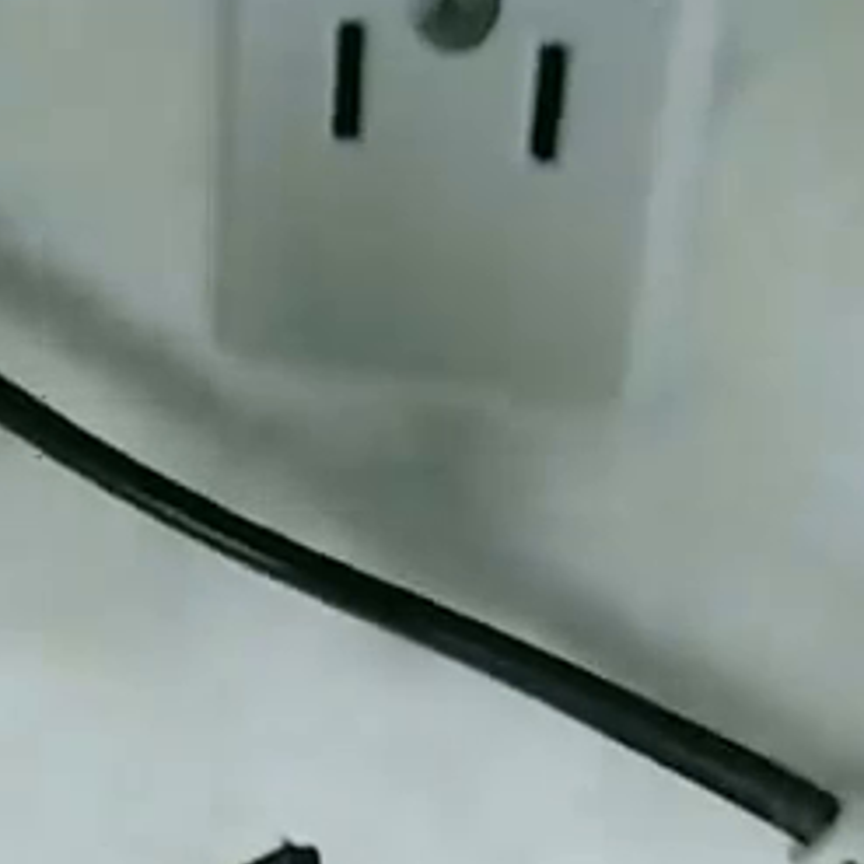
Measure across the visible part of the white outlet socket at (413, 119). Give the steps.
Real size ≈ 3.6 cm
Endpoints: (213, 115), (710, 125)
Apparent size = sqrt((710 - 213)^2 + (125 - 115)^2) = 497 px
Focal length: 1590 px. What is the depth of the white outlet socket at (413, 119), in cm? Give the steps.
Distance = focal length * real size / apparent size = 1590 * 3.6 / 497 = 11.5 cm
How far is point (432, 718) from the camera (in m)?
0.139
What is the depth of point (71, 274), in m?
0.125
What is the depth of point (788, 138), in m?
0.114
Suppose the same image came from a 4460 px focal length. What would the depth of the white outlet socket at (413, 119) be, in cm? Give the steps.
Distance = focal length * real size / apparent size = 4460 * 3.6 / 497 = 32.3 cm
